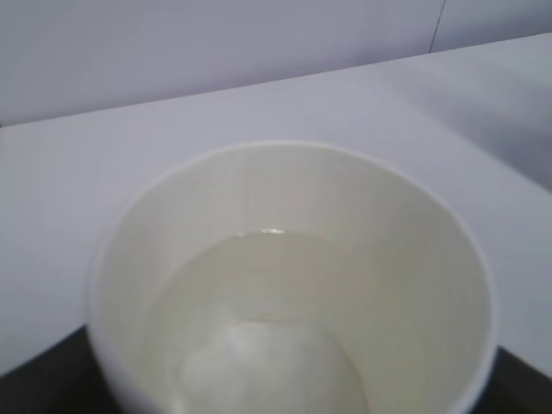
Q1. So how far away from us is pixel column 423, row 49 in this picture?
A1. It's roughly 0.416m from the lens.

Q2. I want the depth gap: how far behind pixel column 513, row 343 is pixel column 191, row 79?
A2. Around 0.152m, I think.

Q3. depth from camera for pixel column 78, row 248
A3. Somewhere near 0.191m.

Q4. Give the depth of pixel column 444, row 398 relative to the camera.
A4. Roughly 0.094m.

